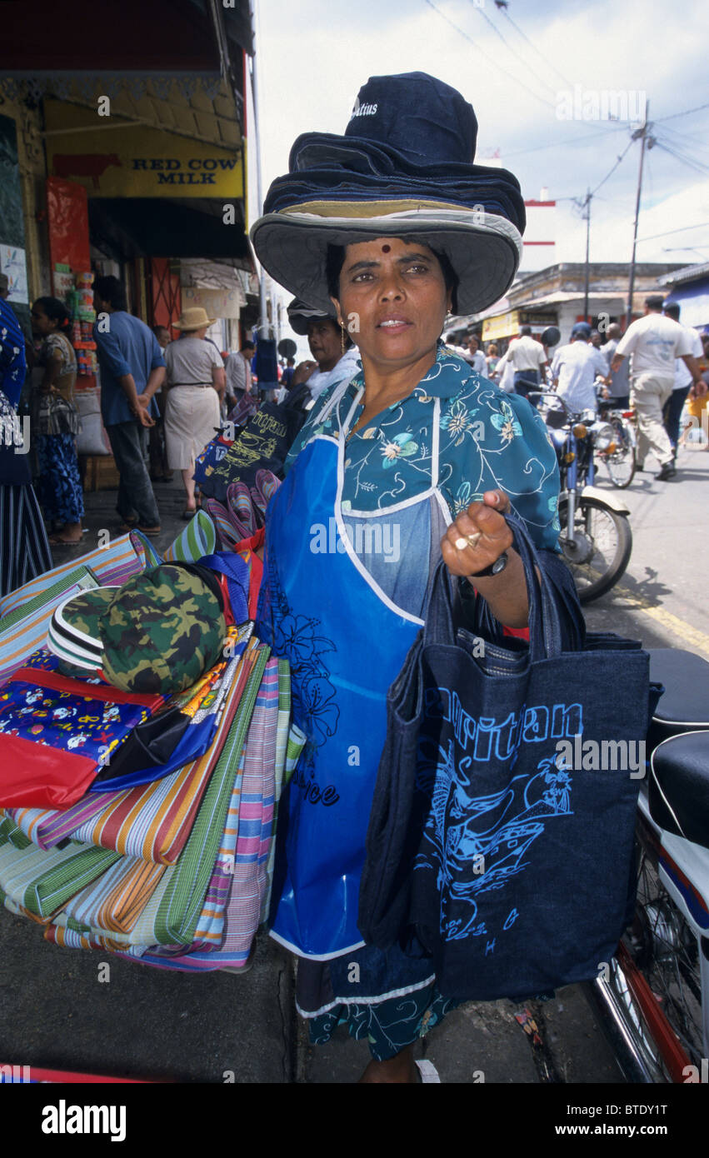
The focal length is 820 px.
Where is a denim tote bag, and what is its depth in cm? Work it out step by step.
Location: (509, 799)
Edges: (484, 997), (519, 521)
Size in pixels = √((519 - 484)² + (997 - 521)²) = 477 px
Real size ≈ 58.7 cm
Distance from the camera = focal length × real size / size in pixels = 820 × 58.7 / 477 = 100.9 cm
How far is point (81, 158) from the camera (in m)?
5.00
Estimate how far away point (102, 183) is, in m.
5.14
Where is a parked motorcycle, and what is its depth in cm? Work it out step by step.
Location: (584, 501)
Edges: (558, 395), (602, 594)
Size in pixels = √((602 - 558)² + (594 - 395)²) = 204 px
Real size ≈ 94.5 cm
Distance from the camera = focal length × real size / size in pixels = 820 × 94.5 / 204 = 379.9 cm
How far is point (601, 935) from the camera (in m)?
1.04
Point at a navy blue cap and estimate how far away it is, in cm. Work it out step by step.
Location: (415, 118)
Edges: (355, 101), (476, 138)
Size in pixels = √((476 - 355)² + (138 - 101)²) = 127 px
Real size ≈ 18.4 cm
Distance from the camera = focal length × real size / size in pixels = 820 × 18.4 / 127 = 118.8 cm
